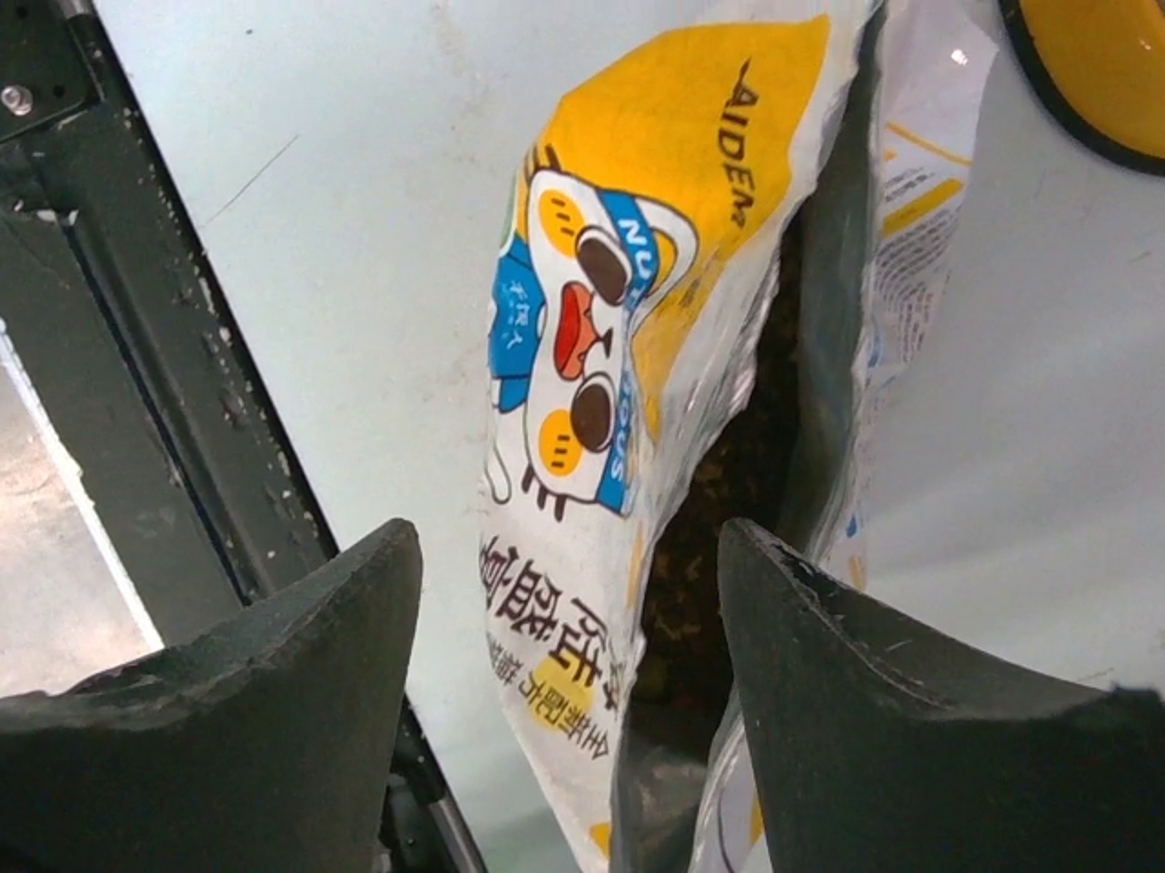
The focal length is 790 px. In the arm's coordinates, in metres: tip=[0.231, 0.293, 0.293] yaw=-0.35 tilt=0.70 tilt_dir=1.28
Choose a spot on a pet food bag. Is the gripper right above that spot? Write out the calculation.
Pet food bag: at (581, 422)
Going straight down, the gripper lands at: (585, 431)
Gap right in the image: about -0.002 m
Gap up in the image: about 0.002 m
Image right, in the arm's axes = (cos(yaw), sin(yaw)) = (cos(-0.35), sin(-0.35)) = (0.939, -0.343)
Image up, in the arm's axes = (-sin(yaw), cos(yaw)) = (0.343, 0.939)
Move = gap right * image right + gap up * image up = -0.002 * (0.939, -0.343) + 0.002 * (0.343, 0.939) = (-0.001, 0.003) m
New position = tip + move = (0.231, 0.293) + (-0.001, 0.003) = (0.230, 0.296) m
Distance to move = sqrt((-0.001)^2 + 0.003^2) = 0.003 m
Lined up (within 0.02 m)? 0.003 < 0.02, so yes
